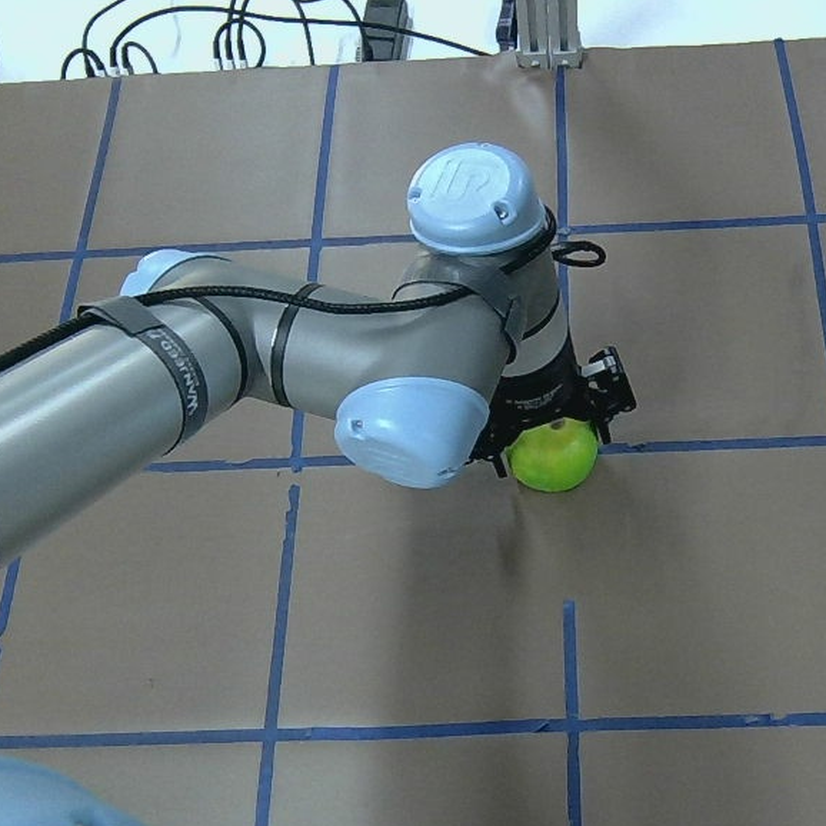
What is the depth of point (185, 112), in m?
1.083
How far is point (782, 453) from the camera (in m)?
0.871
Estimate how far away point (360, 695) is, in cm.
80.2
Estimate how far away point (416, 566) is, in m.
0.844
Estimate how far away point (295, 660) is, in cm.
82.1
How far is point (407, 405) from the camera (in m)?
0.530
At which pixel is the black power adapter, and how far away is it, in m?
(390, 10), 1.212 m
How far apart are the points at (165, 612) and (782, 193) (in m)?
0.695
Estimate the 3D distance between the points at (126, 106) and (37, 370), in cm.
77.5
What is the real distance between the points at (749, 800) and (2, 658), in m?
0.620
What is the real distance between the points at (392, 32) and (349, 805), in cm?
88.2
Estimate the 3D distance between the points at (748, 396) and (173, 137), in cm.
66.3
